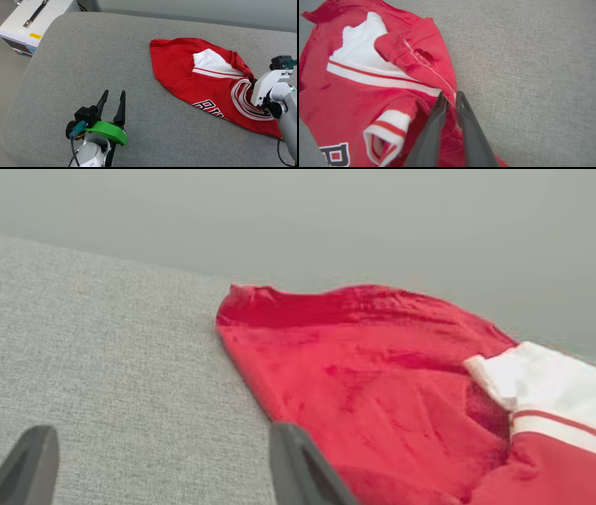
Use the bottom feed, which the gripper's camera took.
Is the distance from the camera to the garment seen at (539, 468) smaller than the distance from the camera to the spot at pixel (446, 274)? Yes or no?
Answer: Yes
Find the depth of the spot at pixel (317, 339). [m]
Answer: It's about 0.329m away.
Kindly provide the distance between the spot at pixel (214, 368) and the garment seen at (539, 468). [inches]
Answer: I'd say 6.3in.
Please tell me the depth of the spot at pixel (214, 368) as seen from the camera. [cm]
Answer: It's 29.4cm away.
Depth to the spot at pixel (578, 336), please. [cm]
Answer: Its depth is about 79.5cm.
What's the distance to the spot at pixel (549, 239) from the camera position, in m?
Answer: About 0.716m from the camera.
